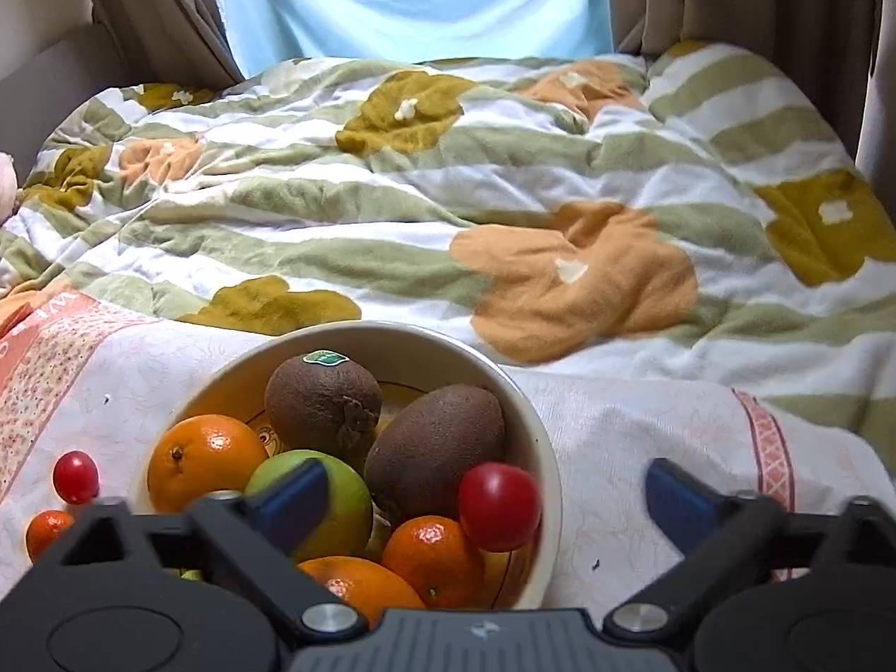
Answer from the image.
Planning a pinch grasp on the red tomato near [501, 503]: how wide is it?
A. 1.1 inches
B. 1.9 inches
A.
